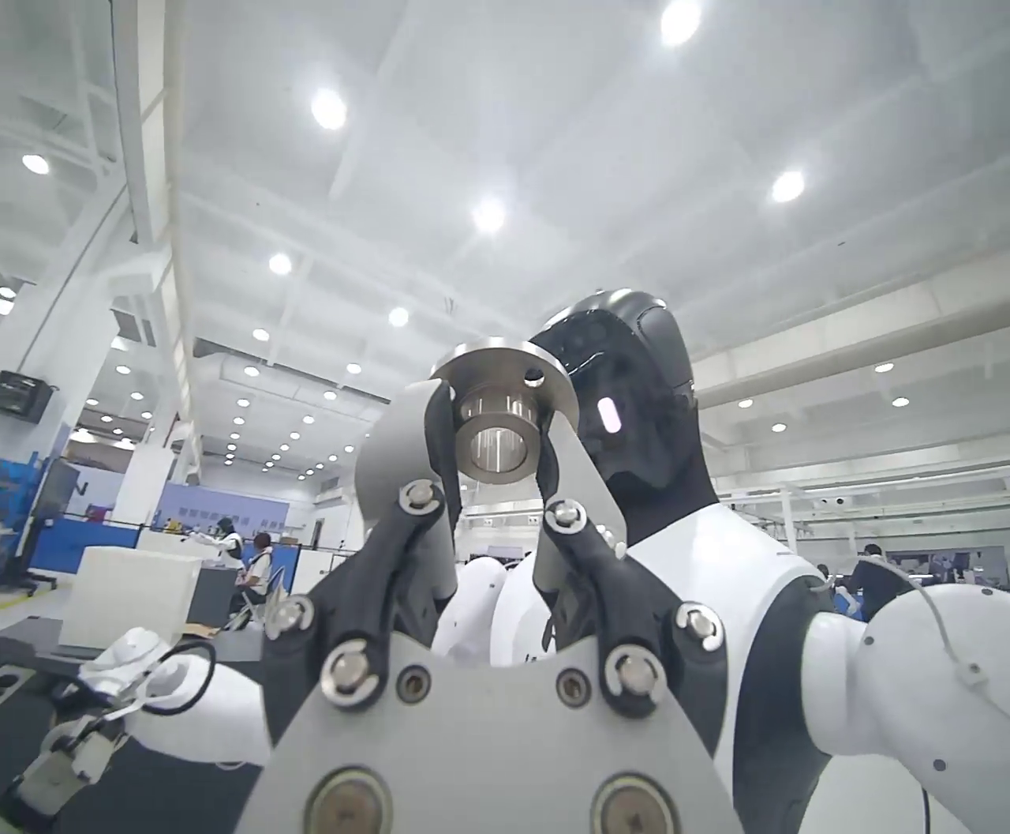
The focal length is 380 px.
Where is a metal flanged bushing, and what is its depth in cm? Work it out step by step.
Pixel: (506, 386)
Edge pixels: (489, 338), (530, 474)
Span in pixels = √((530 − 489)² + (474 − 338)²) = 142 px
True span ≈ 4.9 cm
Distance from the camera = focal length × true span / span in pixels = 380 × 4.9 / 142 = 13.1 cm
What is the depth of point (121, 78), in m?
2.355
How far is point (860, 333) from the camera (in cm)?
334.9
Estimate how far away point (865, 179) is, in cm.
249.9
